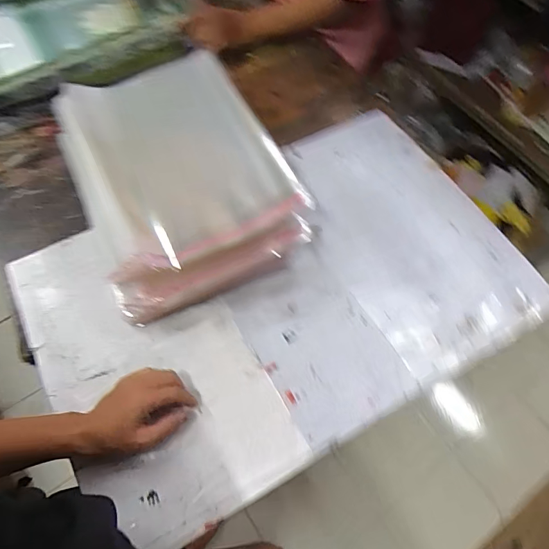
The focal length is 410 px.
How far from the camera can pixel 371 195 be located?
69.9 centimetres

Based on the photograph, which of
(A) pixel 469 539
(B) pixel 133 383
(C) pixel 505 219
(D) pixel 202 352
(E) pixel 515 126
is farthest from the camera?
(C) pixel 505 219

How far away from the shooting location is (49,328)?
59.4 cm

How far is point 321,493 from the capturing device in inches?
47.84

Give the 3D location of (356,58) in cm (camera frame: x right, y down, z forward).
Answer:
(22.6, -59.2, 113.4)

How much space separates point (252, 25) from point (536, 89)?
3.544ft

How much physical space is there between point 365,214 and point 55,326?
1.658ft

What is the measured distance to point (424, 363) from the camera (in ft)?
1.827

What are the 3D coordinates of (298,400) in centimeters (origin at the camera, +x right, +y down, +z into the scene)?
(3.2, 16.5, 53.7)

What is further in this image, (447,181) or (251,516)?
(251,516)

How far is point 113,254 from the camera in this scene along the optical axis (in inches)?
24.29

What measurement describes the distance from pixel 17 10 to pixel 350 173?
94.6cm

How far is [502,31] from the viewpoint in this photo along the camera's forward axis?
138.0 cm

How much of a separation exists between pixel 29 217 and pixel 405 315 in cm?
63.6

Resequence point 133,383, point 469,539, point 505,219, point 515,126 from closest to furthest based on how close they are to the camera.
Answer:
point 133,383 → point 469,539 → point 515,126 → point 505,219

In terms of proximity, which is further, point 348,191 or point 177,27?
point 177,27

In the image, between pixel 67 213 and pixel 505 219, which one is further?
pixel 505 219

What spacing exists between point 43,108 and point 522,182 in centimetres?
159.9

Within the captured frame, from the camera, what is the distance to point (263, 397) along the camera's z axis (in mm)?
540

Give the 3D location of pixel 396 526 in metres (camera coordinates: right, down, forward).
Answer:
(0.341, 0.704, 1.156)

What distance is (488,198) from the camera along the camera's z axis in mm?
1676

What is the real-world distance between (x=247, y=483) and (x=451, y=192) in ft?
1.812

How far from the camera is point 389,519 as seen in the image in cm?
116.7
